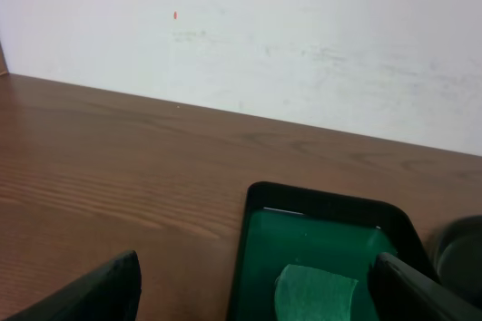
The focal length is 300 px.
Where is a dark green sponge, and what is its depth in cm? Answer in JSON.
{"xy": [313, 292], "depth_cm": 24.6}
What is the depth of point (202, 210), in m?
0.354
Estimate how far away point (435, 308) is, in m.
0.063
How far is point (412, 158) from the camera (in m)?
0.563
